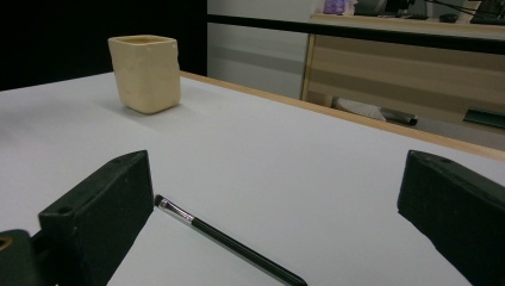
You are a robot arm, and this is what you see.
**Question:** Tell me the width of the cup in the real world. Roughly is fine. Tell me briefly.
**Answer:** Just about 0.10 m.

